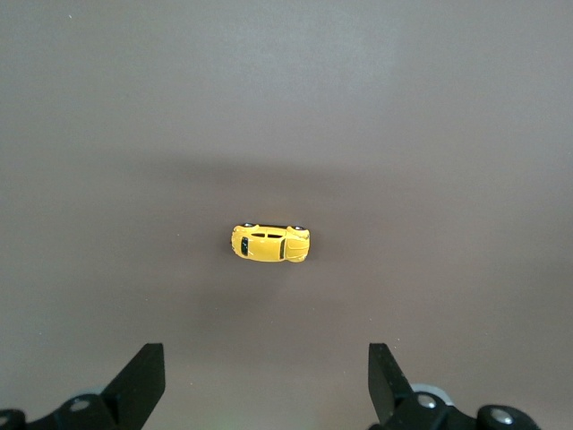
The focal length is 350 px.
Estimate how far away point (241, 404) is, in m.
0.577
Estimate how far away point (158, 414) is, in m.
0.578
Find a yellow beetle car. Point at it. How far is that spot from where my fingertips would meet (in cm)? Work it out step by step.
Where the fingertips would meet: pixel (267, 350), depth ≈ 16.4 cm
Yellow beetle car: pixel (269, 244), depth ≈ 44.7 cm
Ahead = object depth − fingertip depth = 44.7 − 16.4 = 28.3 cm
Right of the fingertips ≈ -1.5 cm
Down from the fingertips ≈ -3.0 cm
Distance = √(ahead² + right² + down²) = √(28.3² + (-1.5)² + (-3.0)²) = 28.5 cm
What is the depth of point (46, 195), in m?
0.456
